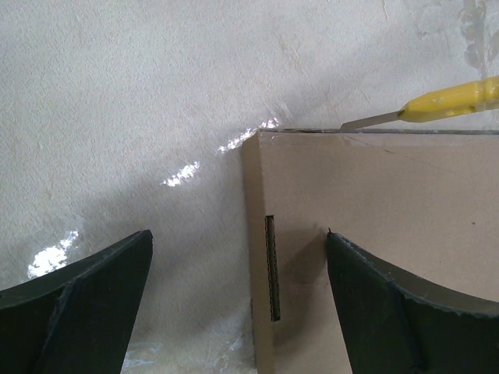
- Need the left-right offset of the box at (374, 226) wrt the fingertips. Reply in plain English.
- Measured sideways from the fingers, the position of the box at (374, 226) is 7.2 centimeters right.
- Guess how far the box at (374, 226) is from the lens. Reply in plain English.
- The box at (374, 226) is at a depth of 16.1 centimeters.
